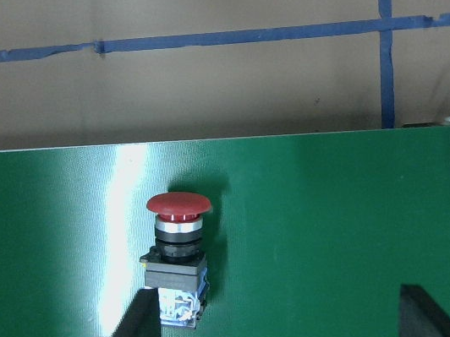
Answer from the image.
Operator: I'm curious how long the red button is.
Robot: 41 millimetres.
